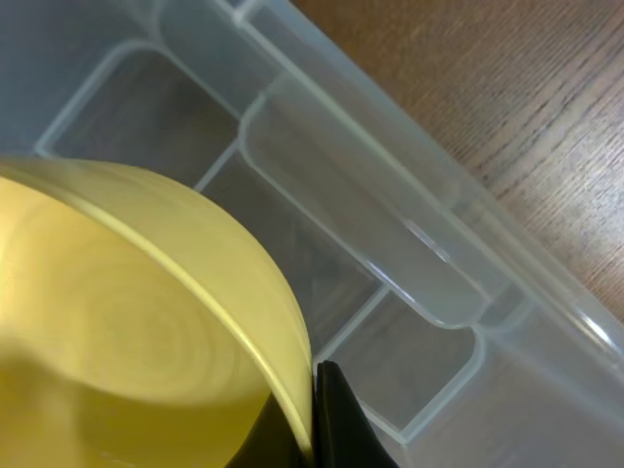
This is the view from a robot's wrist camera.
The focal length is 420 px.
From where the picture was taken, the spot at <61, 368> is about 0.13 metres away.
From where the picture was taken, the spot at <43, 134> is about 0.20 metres away.
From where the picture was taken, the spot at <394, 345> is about 0.23 metres away.
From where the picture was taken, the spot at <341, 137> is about 0.21 metres away.
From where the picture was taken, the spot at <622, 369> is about 0.24 metres away.
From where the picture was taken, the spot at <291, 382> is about 0.08 metres away.
